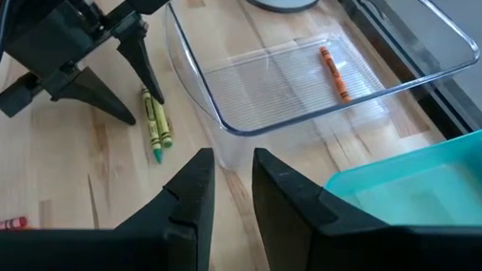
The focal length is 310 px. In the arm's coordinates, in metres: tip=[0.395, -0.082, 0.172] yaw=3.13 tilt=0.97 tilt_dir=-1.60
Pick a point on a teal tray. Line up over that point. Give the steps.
Teal tray: at (445, 185)
Going straight down, the gripper lands at: (217, 259)
Offset right in the image ≈ 0.219 m
Offset up in the image ≈ 0.065 m
Image right, in the arm's axes = (cos(yaw), sin(yaw)) = (cos(3.13), sin(3.13)) = (-1.000, 0.012)
Image up, in the arm's axes = (-sin(yaw), cos(yaw)) = (-0.012, -1.000)
Move = offset right · image right + offset up · image up = 0.219 · (-1.000, 0.012) + 0.065 · (-0.012, -1.000) = (-0.220, -0.062) m
Target = tip + move = (0.395, -0.082) + (-0.220, -0.062) = (0.175, -0.144) m
Distance to move = √((-0.220)² + (-0.062)²) = 0.229 m
Lined up to begin with (within 0.02 m)? 0.229 ≥ 0.02, so no
